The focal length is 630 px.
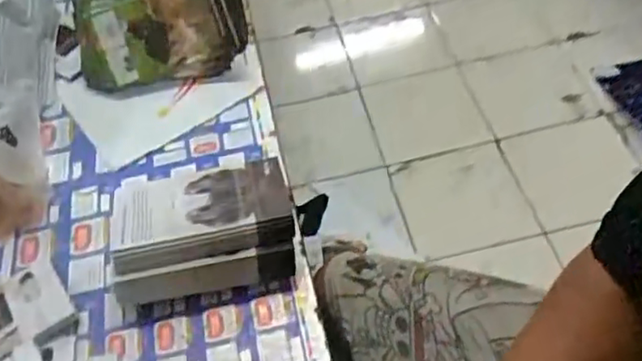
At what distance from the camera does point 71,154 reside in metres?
0.80

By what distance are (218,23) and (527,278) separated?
38.00 inches

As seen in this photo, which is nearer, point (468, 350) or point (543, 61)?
point (468, 350)

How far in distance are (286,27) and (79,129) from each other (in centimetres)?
135.6

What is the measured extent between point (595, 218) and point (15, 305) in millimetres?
1294

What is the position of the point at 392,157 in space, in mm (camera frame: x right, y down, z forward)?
(184, -59, 1614)

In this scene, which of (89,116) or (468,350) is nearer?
(468,350)

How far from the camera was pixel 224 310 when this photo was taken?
0.63m

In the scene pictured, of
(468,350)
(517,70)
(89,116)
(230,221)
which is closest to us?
(468,350)

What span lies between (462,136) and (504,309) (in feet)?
3.72

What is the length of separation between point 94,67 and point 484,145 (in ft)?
3.55

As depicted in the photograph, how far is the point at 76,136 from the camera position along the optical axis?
2.705 ft

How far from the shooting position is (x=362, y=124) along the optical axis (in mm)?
1702

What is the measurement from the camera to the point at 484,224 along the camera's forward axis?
4.991ft

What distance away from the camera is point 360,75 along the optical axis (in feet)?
5.93

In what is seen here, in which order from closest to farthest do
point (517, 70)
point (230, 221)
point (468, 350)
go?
point (468, 350) → point (230, 221) → point (517, 70)

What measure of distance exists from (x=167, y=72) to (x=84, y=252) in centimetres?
27.1

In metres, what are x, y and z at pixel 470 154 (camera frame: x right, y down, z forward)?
(0.388, -0.068, 1.634)

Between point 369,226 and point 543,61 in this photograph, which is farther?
point 543,61

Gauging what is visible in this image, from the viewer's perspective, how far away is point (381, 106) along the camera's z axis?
171.2 centimetres

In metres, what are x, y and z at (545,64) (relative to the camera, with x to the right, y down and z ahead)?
(0.635, -0.328, 1.777)

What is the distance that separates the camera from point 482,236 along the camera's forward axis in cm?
150.1

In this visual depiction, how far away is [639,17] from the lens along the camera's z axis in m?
1.80
